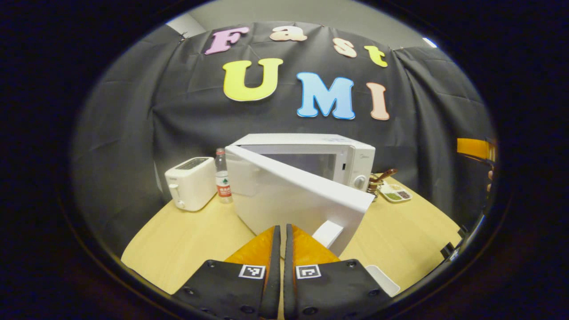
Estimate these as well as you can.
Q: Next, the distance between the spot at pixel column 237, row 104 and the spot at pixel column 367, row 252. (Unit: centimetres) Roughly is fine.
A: Around 88 centimetres, point to point.
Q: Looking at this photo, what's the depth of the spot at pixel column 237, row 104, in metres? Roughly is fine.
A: Its depth is about 0.66 metres.
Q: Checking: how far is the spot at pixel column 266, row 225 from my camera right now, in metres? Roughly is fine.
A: I'd estimate 0.26 metres.
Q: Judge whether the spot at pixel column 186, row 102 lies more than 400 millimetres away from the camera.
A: yes
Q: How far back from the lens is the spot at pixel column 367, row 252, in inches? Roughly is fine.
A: It's 10 inches away.
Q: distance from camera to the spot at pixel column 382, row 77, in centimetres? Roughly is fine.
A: It's 70 centimetres away.
